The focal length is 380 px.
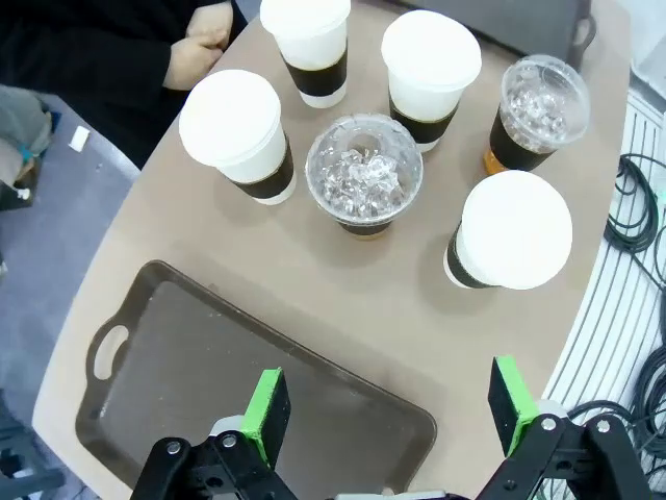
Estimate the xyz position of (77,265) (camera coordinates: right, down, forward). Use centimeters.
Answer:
(-116.3, 4.4, 144.5)

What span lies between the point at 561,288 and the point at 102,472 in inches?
26.11

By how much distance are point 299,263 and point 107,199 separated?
1454mm

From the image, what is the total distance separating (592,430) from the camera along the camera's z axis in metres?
0.080

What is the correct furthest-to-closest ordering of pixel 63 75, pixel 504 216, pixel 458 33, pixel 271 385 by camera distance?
1. pixel 63 75
2. pixel 458 33
3. pixel 504 216
4. pixel 271 385

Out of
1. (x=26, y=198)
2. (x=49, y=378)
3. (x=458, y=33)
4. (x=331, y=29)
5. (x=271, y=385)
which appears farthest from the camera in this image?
(x=26, y=198)

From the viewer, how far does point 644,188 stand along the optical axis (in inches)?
20.63

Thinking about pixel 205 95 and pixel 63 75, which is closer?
pixel 205 95

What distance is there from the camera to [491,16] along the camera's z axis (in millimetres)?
466

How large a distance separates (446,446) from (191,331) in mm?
329

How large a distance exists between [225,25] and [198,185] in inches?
11.66

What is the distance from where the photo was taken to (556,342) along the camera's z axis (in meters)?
0.387

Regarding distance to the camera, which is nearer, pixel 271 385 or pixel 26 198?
pixel 271 385

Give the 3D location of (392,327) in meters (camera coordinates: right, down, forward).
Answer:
(0.067, 0.080, 0.409)

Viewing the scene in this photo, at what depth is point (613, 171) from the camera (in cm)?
41.3

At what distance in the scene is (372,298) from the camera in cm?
41.7

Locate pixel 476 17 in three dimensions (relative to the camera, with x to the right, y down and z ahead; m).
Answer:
(0.220, -0.365, 0.468)

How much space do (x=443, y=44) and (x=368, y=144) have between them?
127mm

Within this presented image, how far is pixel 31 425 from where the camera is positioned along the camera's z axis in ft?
4.391

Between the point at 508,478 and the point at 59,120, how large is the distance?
7.639 ft

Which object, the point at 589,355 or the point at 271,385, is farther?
the point at 589,355

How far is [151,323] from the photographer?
433 millimetres

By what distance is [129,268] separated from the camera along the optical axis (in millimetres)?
451
